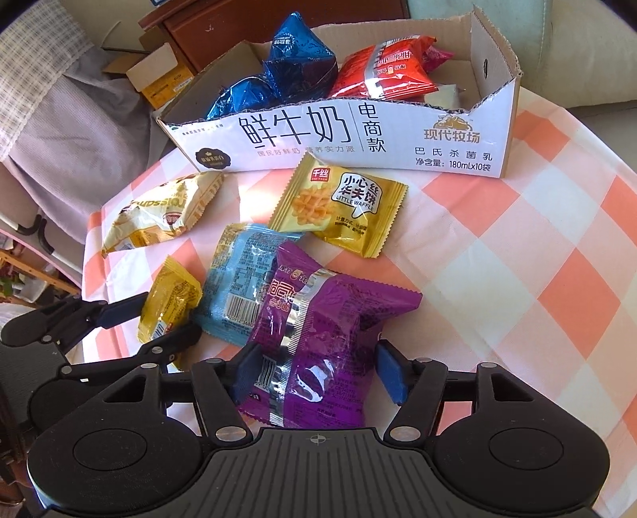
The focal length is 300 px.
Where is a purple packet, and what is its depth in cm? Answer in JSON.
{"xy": [319, 339], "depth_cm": 12.8}
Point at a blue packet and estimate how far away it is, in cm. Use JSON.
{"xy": [239, 291], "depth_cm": 19.7}
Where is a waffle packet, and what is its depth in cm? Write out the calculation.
Pixel: (339, 207)
Endpoints: (326, 242), (349, 169)
Span in pixels = sqrt((349 - 326)^2 + (242 - 169)^2) = 77 px
True span: about 5.4 cm
Distance = focal length * true span / span in pixels = 300 * 5.4 / 77 = 21.0 cm
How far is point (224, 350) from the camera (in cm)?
20.0
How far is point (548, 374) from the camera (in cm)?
13.3
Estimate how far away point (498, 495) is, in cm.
3.4
